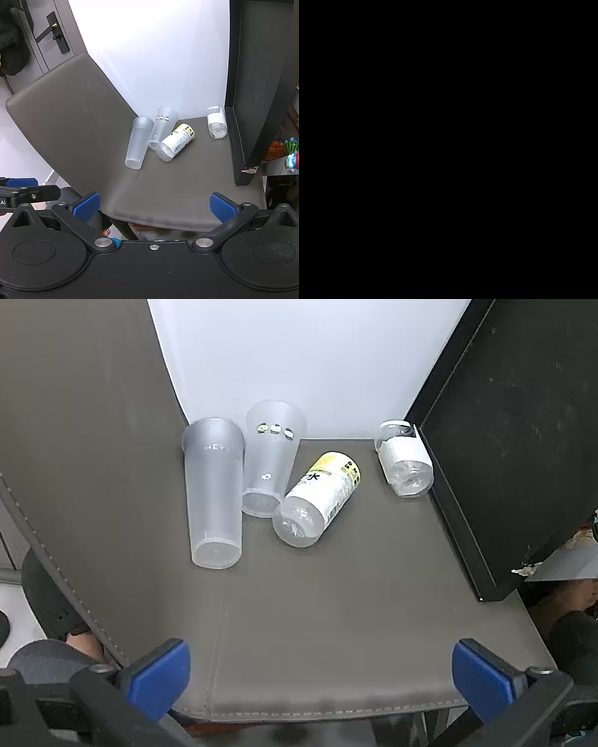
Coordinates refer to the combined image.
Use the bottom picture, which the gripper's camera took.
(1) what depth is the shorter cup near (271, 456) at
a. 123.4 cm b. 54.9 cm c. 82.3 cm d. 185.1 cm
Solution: b.
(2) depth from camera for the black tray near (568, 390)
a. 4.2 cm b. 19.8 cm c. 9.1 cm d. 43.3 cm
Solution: d.
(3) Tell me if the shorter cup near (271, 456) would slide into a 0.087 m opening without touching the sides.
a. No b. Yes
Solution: b.
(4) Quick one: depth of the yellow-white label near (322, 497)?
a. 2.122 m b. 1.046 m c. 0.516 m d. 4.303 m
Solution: c.
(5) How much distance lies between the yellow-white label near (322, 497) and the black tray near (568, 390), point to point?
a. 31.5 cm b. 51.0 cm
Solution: a.
